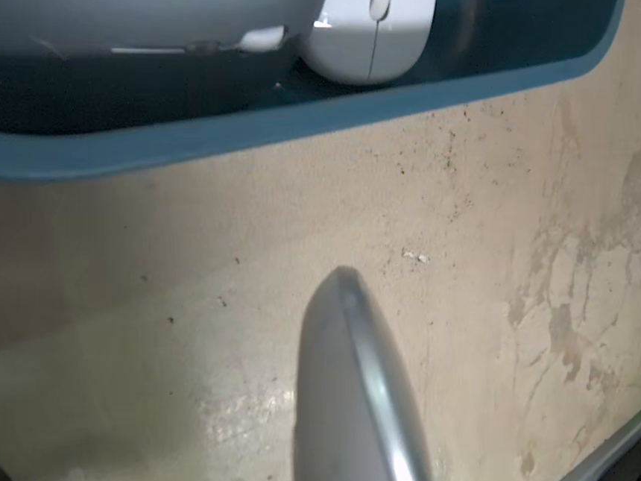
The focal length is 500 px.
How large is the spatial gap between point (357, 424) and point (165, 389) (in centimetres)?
9.1

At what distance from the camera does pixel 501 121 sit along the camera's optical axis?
238 mm

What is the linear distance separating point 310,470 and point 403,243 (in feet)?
0.45

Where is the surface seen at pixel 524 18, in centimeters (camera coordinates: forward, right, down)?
(20.5, 8.4, -8.5)

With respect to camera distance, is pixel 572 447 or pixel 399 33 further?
pixel 572 447

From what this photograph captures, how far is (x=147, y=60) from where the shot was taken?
0.396 feet

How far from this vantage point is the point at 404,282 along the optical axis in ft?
0.66

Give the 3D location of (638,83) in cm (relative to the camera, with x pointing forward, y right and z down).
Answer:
(32.4, 21.4, -9.8)

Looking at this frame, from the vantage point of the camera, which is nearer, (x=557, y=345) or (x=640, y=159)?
(x=557, y=345)

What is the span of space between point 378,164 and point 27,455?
0.14 m

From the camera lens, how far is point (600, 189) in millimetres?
295

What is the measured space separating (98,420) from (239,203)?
0.227ft

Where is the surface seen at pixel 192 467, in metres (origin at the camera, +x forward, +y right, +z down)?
(0.149, -0.038, 0.064)

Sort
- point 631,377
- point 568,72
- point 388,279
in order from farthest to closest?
point 631,377 > point 388,279 > point 568,72

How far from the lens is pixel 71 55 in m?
0.11

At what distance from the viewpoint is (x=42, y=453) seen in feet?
0.42

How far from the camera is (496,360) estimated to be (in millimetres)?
235

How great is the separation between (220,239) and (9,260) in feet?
0.17

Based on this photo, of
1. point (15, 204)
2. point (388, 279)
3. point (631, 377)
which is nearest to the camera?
point (15, 204)

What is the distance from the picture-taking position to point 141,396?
0.14 meters

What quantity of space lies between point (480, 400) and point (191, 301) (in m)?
0.15

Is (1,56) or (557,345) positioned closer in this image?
(1,56)

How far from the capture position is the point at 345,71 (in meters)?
0.17
